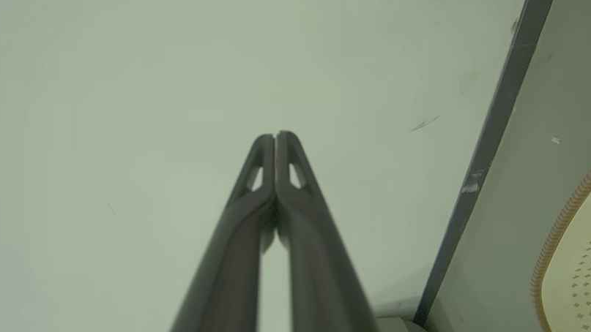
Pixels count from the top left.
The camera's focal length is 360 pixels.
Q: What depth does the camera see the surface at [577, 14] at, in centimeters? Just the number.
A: 49.9
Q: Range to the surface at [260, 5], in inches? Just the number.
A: 19.1
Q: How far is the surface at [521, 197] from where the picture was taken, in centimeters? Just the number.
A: 67.6
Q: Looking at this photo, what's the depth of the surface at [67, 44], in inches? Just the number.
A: 17.6
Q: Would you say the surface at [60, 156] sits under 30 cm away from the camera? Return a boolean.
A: false
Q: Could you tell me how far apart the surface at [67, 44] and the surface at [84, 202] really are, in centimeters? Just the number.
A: 28.1
